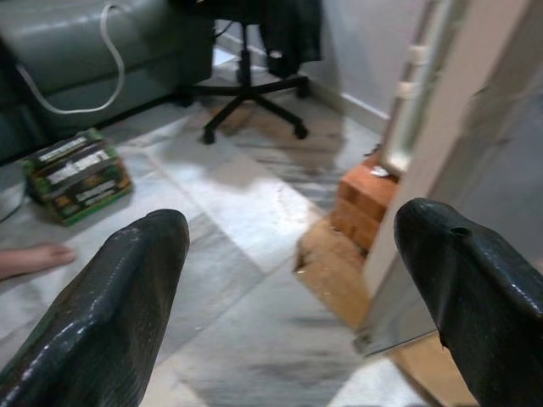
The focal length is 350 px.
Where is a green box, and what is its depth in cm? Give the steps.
Position in the image: (76, 174)
Endpoints: (59, 142), (93, 213)
Apparent span = √((93 - 59)² + (213 - 142)²) = 79 px
Real span ≈ 23.0 cm
Depth = focal length × real span / apparent span = 350 × 23.0 / 79 = 101.9 cm
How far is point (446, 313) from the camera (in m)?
0.078
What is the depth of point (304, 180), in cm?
117.1
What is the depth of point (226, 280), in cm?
91.3
